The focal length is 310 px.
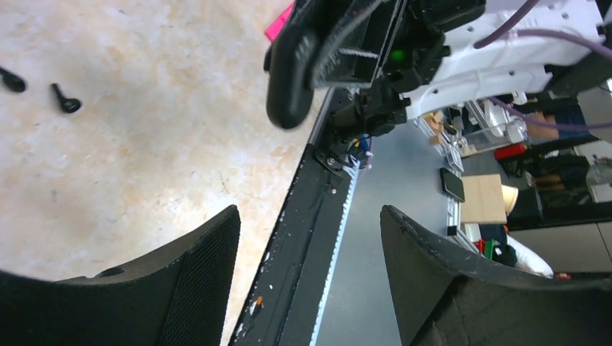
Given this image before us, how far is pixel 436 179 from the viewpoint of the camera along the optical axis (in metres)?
0.871

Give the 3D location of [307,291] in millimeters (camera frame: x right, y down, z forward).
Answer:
(-6, 171, 449)

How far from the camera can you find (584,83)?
1.328ft

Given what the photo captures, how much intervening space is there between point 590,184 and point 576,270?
44.25 inches

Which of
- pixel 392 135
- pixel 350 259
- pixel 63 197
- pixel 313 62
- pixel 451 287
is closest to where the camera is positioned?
pixel 451 287

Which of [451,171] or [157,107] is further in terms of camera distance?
[451,171]

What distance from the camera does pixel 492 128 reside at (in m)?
1.017

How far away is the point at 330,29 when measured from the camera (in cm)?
19.4

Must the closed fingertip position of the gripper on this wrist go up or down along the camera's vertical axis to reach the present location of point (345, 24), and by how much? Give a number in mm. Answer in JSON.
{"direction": "up", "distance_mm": 113}

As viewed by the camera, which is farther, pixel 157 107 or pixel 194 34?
pixel 194 34

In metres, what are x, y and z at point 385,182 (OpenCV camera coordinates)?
(0.162, 0.021, 0.677)

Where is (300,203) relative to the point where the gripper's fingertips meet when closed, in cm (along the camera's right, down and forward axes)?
(-1.6, 2.8, 33.7)

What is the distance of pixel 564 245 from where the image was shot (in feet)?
12.455

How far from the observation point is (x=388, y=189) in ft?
2.228

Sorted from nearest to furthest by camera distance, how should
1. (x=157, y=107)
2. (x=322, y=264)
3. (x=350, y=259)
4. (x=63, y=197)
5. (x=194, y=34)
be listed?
(x=63, y=197)
(x=157, y=107)
(x=194, y=34)
(x=322, y=264)
(x=350, y=259)

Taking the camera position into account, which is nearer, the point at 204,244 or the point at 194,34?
the point at 204,244

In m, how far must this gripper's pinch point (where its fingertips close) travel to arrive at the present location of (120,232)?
0.249

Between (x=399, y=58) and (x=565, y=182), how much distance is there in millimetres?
5073

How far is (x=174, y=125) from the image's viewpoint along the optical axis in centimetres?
37.2

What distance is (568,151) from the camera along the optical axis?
4359 millimetres

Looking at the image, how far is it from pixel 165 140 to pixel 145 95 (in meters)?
0.056

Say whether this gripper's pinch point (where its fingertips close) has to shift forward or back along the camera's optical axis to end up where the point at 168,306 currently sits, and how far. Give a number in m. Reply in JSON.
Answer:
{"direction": "back", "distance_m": 0.076}

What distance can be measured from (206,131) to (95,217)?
6.28 inches

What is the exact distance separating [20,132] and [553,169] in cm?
565.0

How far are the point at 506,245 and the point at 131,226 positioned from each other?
3096mm

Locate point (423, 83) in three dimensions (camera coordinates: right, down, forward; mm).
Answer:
(139, -110, 382)

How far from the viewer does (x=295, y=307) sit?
0.428m
